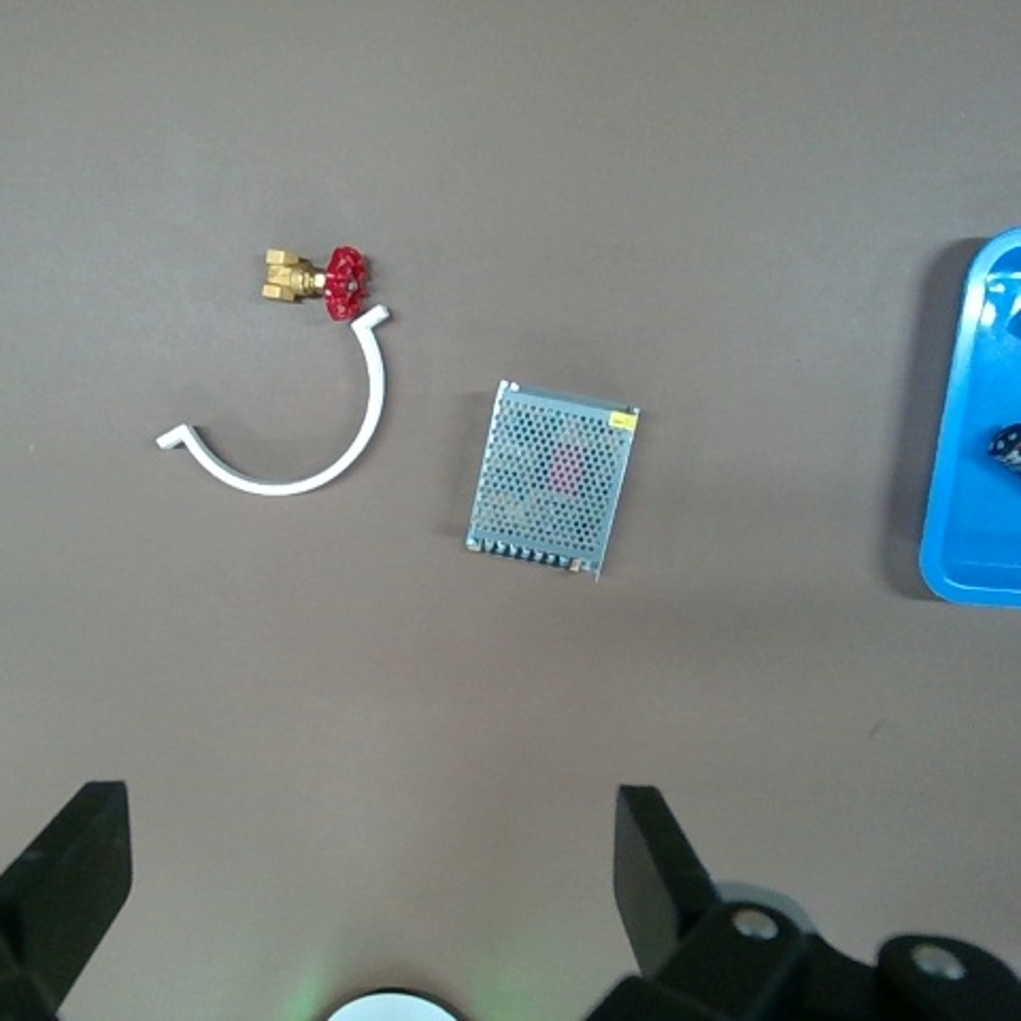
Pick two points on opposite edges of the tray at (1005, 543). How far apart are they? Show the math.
Real size ~ 26.2 cm
Edge pixels: (1009, 232), (1009, 605)
Size in pixels = 605 - 232 = 373 px
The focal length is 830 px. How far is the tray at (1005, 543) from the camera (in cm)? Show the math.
Depth = focal length * real size / size in pixels = 830 * 26.2 / 373 = 58.3 cm
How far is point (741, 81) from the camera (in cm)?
57.3
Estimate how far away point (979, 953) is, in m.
0.097
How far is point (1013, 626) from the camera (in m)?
0.629
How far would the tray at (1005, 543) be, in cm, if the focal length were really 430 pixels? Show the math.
Depth = focal length * real size / size in pixels = 430 * 26.2 / 373 = 30.2 cm
